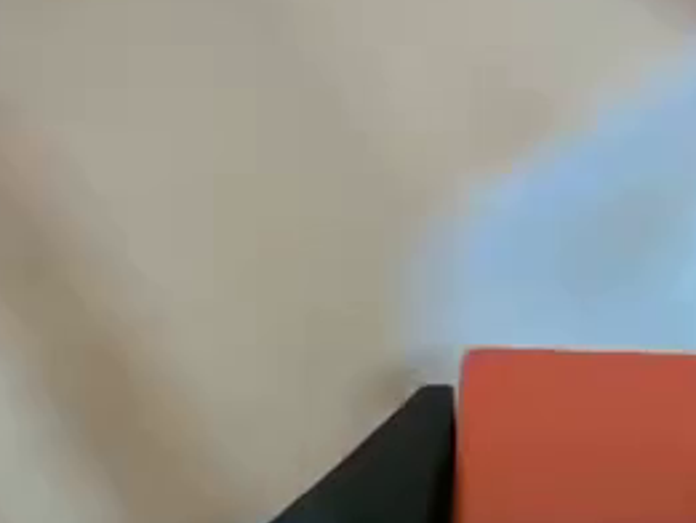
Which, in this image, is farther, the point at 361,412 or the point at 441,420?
the point at 361,412

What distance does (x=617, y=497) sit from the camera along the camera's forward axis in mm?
80

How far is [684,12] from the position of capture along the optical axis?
0.24m

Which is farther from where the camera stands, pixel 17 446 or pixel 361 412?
pixel 17 446

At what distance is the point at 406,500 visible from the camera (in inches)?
2.91

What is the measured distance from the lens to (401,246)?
0.823ft

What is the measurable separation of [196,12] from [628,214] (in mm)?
147

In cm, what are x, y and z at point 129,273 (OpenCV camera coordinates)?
(-6.4, 0.4, 27.4)

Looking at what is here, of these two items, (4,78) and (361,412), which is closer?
(361,412)

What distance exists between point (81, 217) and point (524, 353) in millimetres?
212

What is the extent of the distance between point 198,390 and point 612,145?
0.459 feet

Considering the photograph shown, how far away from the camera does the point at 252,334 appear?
26.0cm

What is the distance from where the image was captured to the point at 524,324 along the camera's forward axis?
23.7 cm

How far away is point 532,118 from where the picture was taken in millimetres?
244

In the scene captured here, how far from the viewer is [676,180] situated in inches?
9.02

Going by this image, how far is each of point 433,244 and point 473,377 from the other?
0.512 feet

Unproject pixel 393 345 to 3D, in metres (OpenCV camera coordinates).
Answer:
(0.014, 0.024, 0.248)

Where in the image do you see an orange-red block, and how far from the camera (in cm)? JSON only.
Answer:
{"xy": [590, 454], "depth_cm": 8.4}
